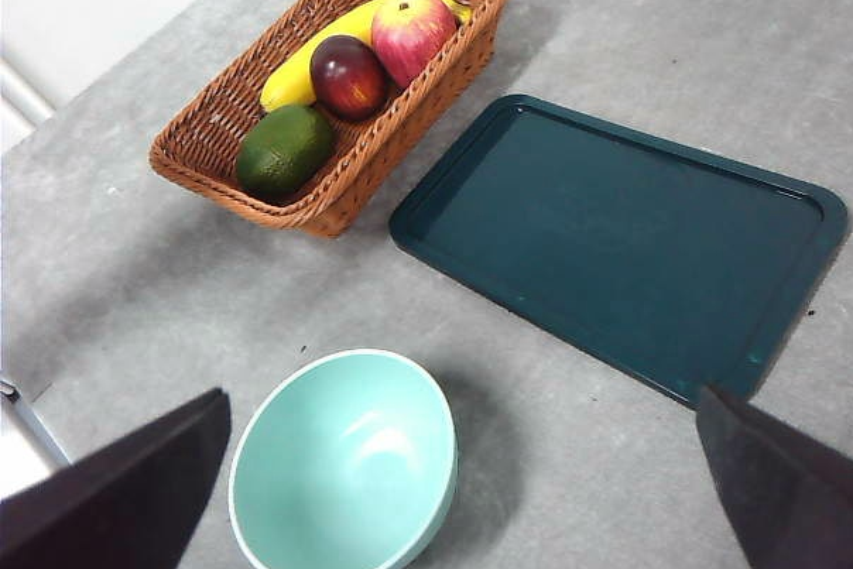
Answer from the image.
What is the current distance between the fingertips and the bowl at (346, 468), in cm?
27.3 centimetres

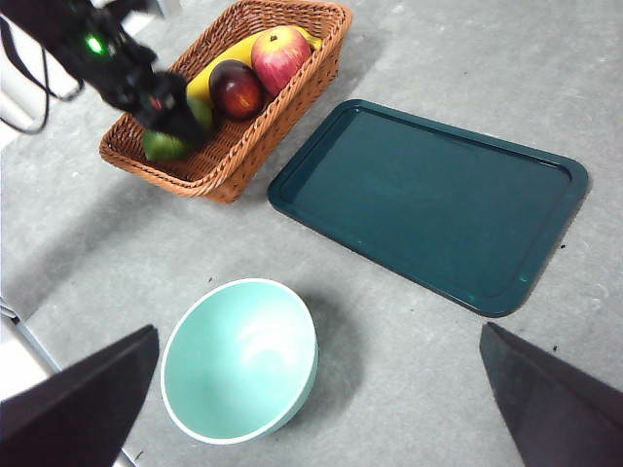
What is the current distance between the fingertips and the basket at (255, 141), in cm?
34.2 centimetres

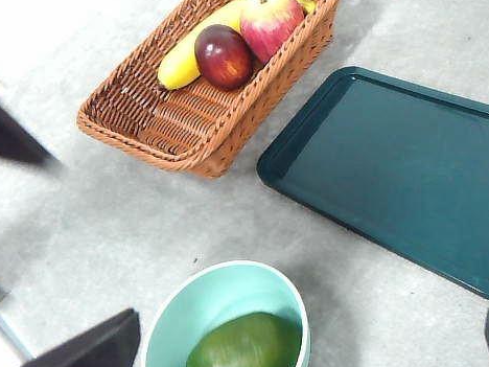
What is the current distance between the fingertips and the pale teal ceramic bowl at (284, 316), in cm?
23.5 centimetres

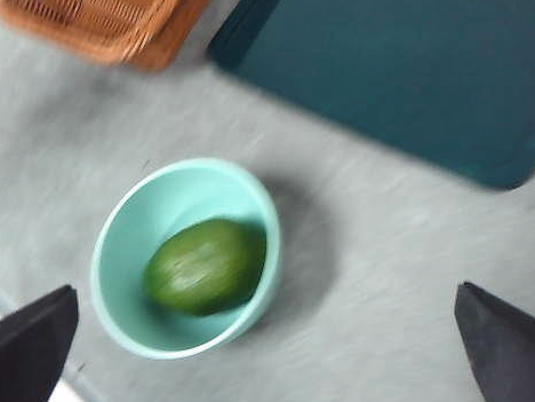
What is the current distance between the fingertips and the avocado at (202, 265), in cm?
17.8 centimetres

